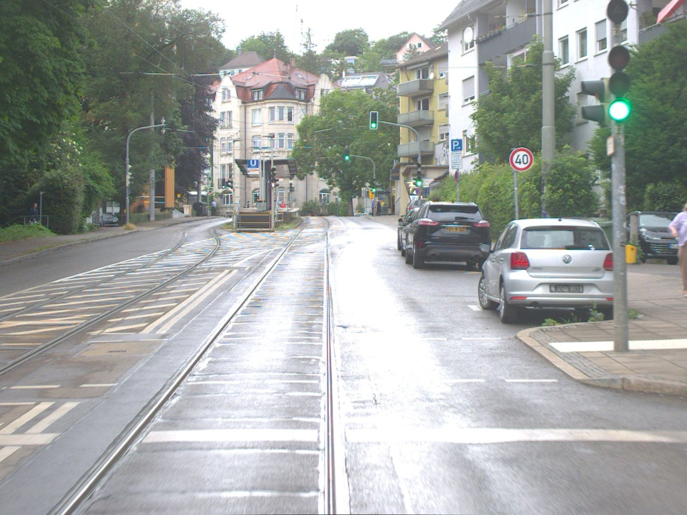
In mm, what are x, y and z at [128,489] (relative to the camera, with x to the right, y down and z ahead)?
(-1285, 1374, 8791)

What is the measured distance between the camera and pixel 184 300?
90.1ft

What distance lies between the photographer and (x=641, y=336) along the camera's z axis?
18400 mm

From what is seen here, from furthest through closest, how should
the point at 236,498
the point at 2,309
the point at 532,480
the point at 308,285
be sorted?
the point at 308,285 → the point at 2,309 → the point at 532,480 → the point at 236,498

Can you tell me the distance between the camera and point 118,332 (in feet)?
67.6

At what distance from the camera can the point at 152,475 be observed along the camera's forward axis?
951 centimetres

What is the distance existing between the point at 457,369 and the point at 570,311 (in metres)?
4.79

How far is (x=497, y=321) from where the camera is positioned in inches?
862

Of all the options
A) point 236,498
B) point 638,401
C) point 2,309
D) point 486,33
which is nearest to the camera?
point 236,498

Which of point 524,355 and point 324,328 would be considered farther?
point 324,328

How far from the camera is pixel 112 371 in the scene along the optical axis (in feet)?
51.8

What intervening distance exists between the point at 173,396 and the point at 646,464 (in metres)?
5.29

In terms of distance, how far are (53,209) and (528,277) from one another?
2126 inches

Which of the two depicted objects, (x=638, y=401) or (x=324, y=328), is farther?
(x=324, y=328)

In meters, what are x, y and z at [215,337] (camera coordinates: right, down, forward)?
(-1.72, 1.07, 19.74)

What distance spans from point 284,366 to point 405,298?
11.6m

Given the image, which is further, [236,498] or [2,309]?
[2,309]

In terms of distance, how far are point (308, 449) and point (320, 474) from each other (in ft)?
3.28

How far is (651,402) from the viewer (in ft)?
42.4

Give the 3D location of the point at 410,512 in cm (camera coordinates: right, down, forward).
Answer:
(37, 140, 812)

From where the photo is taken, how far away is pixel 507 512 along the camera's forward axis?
8207 millimetres

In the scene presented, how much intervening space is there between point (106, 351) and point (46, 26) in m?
29.7

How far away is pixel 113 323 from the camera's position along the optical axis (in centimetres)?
2242
